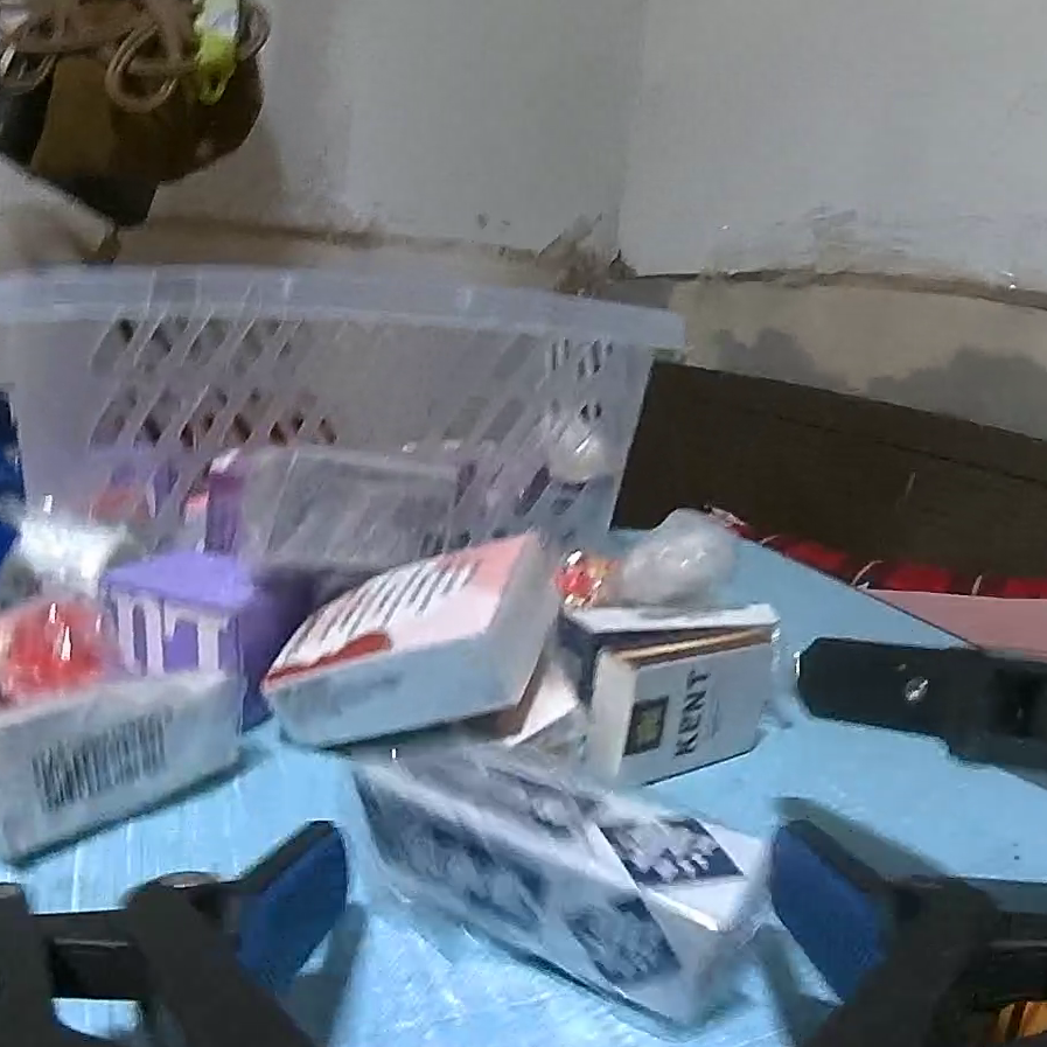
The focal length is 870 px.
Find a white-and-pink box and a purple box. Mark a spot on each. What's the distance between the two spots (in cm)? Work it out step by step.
White-and-pink box: at (418, 651), depth ~ 20.6 cm
Purple box: at (185, 616), depth ~ 22.6 cm
Offset across the image ~ 7.0 cm
Depth offset = 22.6 - 20.6 = 2.0 cm
Distance = sqrt(offset across the image**2 + depth offset**2) = sqrt(7.0**2 + 2.0**2) = 7.3 cm
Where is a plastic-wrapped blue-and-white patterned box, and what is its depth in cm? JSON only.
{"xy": [593, 885], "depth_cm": 13.6}
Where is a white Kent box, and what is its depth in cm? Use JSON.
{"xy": [675, 710], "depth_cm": 23.3}
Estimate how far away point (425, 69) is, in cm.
103.8
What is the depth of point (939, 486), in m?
1.016
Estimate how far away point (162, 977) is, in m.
0.076
